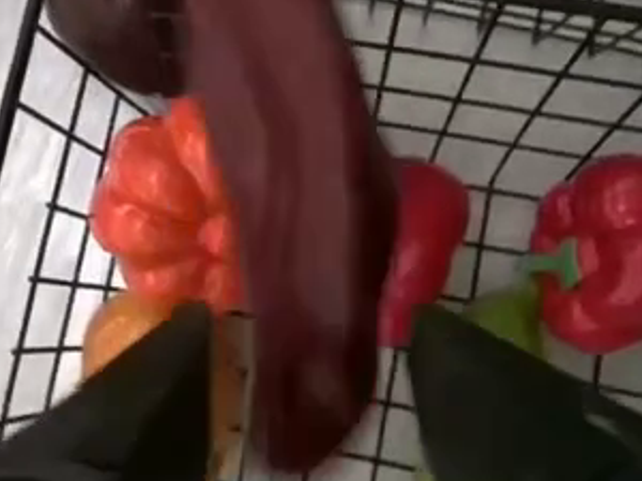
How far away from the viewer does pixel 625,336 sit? It's 0.265 meters away.
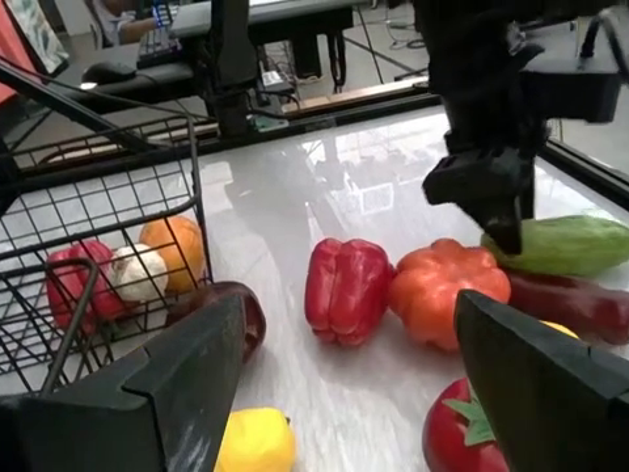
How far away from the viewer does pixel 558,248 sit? It's 0.347 meters away.
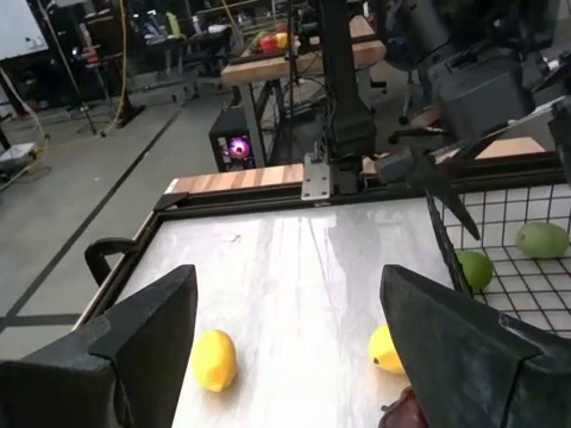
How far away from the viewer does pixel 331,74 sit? It's 0.588 meters away.
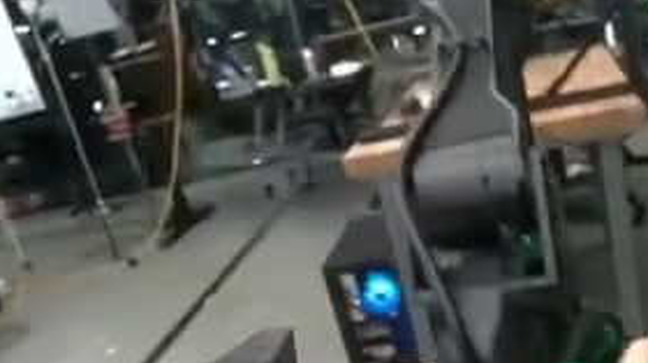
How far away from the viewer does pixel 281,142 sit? It's 5.403 meters away.
